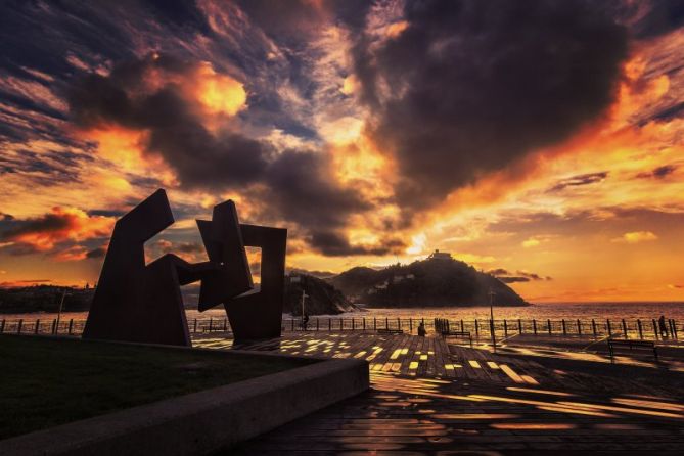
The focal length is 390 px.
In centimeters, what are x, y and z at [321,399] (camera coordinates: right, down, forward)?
(-33, 275, 630)

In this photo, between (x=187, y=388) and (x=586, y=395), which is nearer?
(x=187, y=388)

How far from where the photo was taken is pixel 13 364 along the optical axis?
803 centimetres

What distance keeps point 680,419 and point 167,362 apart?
9.34m

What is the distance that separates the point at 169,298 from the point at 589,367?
1701cm

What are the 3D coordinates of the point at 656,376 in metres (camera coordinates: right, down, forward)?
(11.06, 5.22, 13.79)

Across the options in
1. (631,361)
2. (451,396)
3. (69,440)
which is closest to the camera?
(69,440)

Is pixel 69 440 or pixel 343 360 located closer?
pixel 69 440

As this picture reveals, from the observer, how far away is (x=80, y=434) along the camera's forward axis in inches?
134

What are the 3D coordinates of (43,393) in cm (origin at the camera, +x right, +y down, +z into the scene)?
(-422, 234, 555)

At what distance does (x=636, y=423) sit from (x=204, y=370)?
7.05m

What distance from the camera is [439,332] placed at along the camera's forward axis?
37.7m

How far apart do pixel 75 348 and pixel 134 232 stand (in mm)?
5994

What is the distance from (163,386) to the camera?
6133 millimetres

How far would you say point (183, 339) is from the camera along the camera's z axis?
1486 centimetres

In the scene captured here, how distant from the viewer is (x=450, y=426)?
5055 millimetres

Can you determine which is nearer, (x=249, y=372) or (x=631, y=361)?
(x=249, y=372)

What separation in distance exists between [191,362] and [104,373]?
1908 millimetres

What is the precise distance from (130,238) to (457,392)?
48.6 ft

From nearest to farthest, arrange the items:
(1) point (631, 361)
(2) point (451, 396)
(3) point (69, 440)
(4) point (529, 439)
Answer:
(3) point (69, 440), (4) point (529, 439), (2) point (451, 396), (1) point (631, 361)

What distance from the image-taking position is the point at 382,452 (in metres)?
4.12

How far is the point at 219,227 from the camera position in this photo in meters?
19.7

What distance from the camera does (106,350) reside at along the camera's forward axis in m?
11.4
